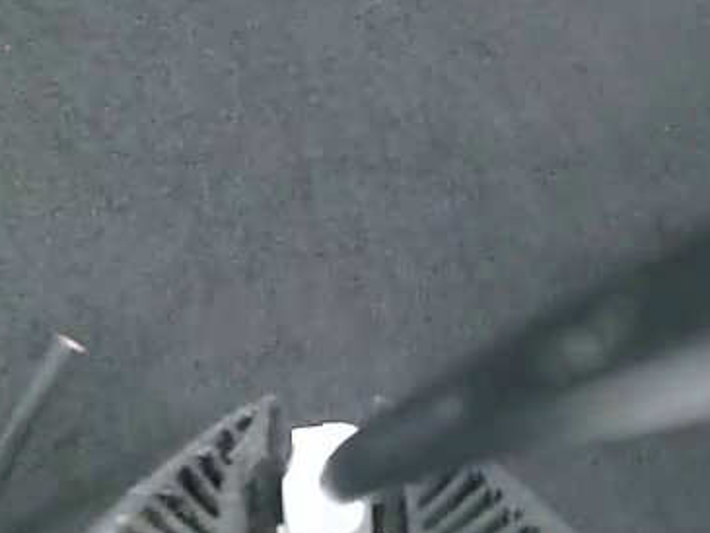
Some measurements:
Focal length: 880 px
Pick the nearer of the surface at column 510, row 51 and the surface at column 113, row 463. the surface at column 113, row 463
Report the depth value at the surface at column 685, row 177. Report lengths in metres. 0.246 meters
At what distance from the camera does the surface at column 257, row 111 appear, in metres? 0.242 meters
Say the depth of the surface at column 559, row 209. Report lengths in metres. 0.241 meters
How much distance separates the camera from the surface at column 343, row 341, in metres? 0.227 meters
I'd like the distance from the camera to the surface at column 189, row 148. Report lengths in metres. 0.238 meters
